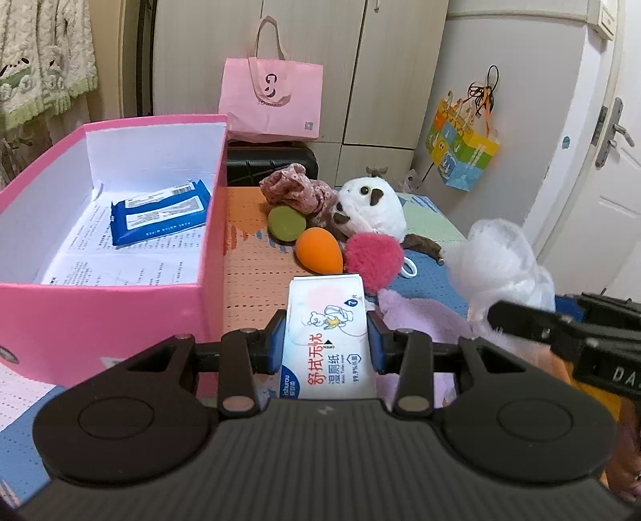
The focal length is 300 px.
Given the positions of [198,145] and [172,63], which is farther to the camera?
[172,63]

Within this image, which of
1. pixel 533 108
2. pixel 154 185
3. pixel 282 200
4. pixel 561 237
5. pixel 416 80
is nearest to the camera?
pixel 282 200

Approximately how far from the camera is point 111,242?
0.876 ft

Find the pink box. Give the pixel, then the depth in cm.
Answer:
(119,304), 10.2 cm

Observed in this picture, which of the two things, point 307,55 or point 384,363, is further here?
point 307,55

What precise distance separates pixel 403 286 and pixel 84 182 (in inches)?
16.16

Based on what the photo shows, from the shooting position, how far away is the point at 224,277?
0.877 feet

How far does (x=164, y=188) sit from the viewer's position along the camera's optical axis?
35.0 cm

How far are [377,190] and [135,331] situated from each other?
0.834 ft

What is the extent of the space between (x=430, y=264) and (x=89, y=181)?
45.3 cm

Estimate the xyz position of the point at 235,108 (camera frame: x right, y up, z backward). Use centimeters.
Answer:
(-26.3, 41.5, -79.7)

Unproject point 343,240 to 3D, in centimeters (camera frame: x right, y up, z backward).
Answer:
(2.2, 0.8, -33.9)

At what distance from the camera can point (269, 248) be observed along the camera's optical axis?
31.1 centimetres

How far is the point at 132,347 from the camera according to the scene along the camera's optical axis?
12.0 centimetres

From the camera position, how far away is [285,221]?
0.995 ft

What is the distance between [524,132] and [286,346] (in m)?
0.85

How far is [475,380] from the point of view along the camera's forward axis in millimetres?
63

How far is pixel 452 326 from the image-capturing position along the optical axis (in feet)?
0.71

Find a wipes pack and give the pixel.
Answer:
(327, 341)
